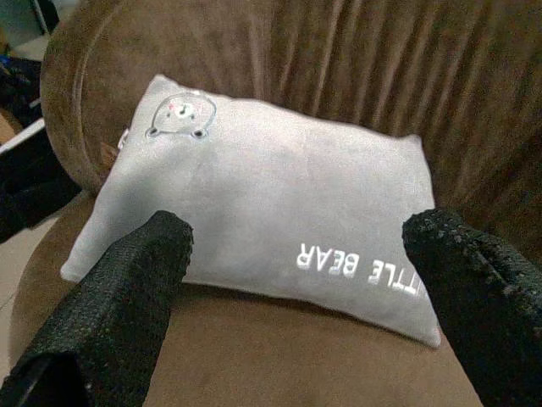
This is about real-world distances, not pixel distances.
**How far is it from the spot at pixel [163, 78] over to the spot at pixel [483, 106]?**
Taking depth into account, the spot at pixel [163, 78] and the spot at pixel [483, 106] are 430 millimetres apart.

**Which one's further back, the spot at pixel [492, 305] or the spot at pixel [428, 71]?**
Between the spot at pixel [428, 71] and the spot at pixel [492, 305], the one that lies farther from the camera is the spot at pixel [428, 71].

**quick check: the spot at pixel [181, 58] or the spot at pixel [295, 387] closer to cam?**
In this photo, of the spot at pixel [181, 58] and the spot at pixel [295, 387], the one closer to the camera is the spot at pixel [295, 387].

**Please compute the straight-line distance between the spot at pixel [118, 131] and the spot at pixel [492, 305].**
As the crow flies, the spot at pixel [118, 131] to the spot at pixel [492, 305] is 484 millimetres.

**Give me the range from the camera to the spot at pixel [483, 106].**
The camera is separated from the spot at pixel [483, 106] by 447 millimetres.

